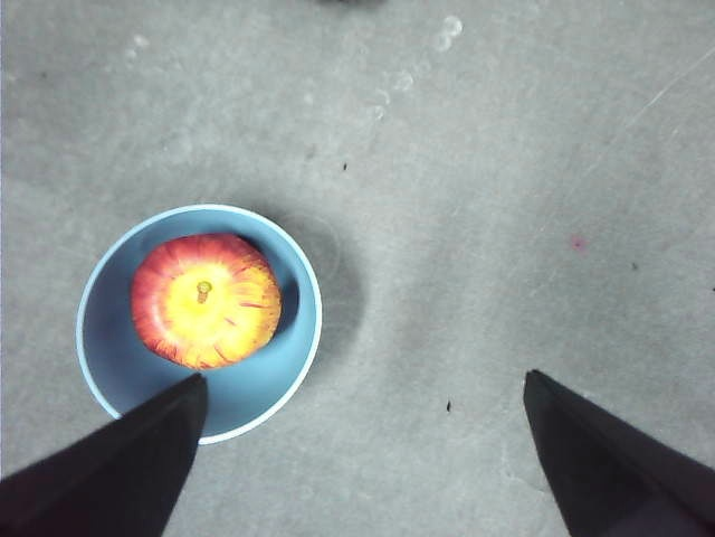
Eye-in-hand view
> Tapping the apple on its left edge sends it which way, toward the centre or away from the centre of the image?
toward the centre
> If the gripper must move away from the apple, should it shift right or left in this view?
right
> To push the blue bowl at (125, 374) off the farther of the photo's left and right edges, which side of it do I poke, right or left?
left
